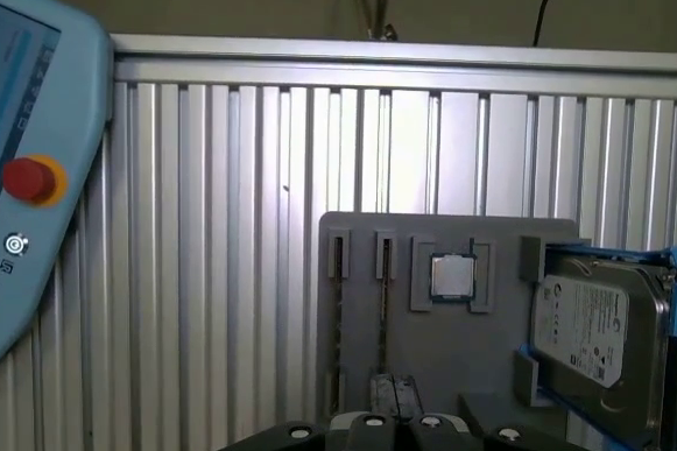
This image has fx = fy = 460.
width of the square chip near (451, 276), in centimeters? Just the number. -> 3.3
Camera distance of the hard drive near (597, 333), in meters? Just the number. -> 0.275
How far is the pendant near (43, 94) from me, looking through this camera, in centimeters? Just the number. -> 32.5
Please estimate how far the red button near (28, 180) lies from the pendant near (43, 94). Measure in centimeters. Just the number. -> 6.4
